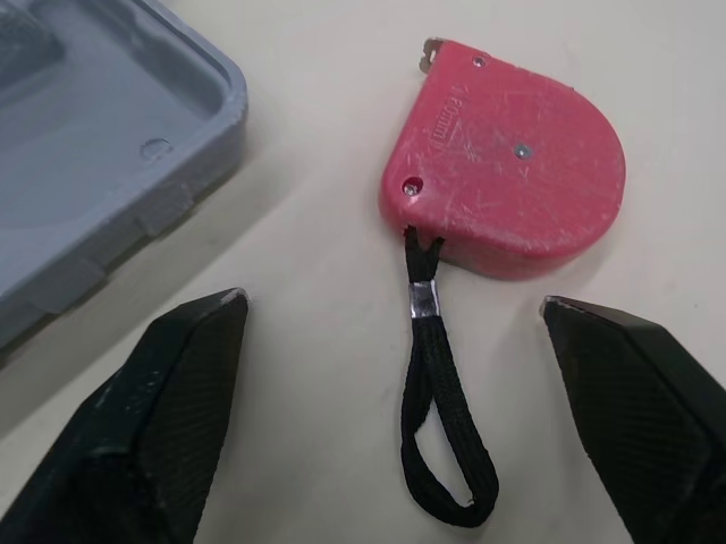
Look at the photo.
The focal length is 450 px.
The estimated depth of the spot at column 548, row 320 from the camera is 103 mm.
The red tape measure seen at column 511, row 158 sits 109 mm from the camera.
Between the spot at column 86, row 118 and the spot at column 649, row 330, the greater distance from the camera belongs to the spot at column 86, row 118.
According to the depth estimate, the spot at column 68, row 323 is 96 mm from the camera.
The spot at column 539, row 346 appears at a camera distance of 104 mm.
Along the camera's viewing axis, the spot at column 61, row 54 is 114 mm out.
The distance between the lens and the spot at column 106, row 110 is 111 mm.
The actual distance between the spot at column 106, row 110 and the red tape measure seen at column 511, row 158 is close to 102 mm.
